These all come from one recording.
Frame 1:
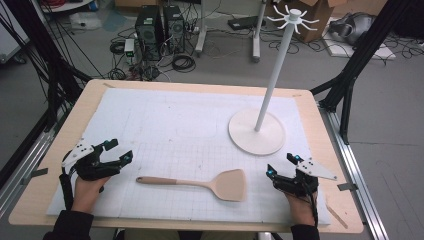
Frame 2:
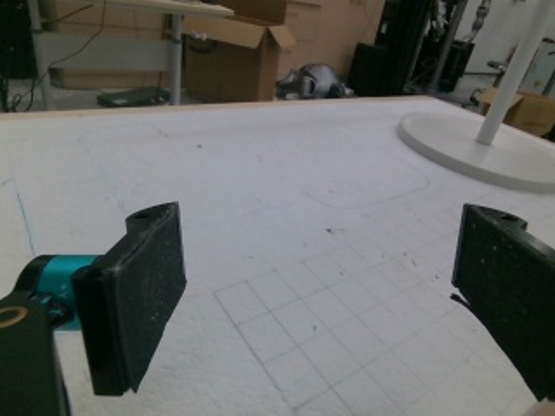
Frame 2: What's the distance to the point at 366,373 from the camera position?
about 16.4 cm
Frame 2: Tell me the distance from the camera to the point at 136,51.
about 174.6 cm
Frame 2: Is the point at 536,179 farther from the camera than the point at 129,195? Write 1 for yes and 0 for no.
1
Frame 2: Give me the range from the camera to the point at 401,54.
about 171.1 cm
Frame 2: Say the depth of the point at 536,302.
about 7.1 cm
